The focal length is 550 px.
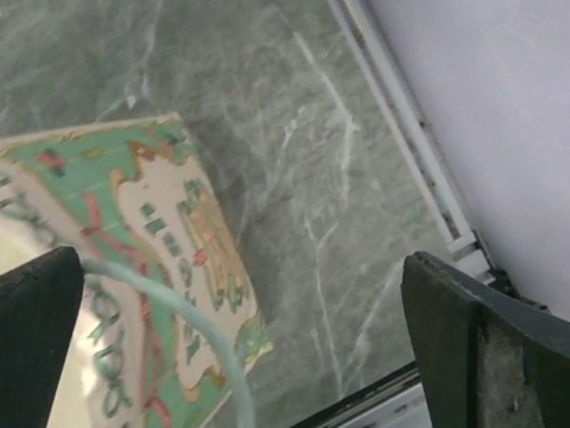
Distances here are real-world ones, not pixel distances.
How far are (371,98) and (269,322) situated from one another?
21.8cm

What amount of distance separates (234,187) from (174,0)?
171 mm

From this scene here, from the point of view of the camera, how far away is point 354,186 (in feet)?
1.608

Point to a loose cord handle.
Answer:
(250, 421)

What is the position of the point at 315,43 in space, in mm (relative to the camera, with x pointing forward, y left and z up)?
(482, -27, 151)

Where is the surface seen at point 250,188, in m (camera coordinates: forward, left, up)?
(0.479, 0.031, 0.022)

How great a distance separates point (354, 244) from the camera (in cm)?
49.2

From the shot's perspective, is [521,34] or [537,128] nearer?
[521,34]

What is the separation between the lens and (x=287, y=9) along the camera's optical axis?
47.8 centimetres

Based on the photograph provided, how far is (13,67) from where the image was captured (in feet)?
1.476

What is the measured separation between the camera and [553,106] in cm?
35.8

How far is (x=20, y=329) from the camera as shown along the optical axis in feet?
0.373

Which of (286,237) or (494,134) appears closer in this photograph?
(494,134)

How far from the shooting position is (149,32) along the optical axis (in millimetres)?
464

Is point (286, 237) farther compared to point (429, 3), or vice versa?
point (286, 237)

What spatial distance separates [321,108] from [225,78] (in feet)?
0.290

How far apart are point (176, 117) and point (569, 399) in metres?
0.416

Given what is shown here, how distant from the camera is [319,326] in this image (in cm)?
49.0
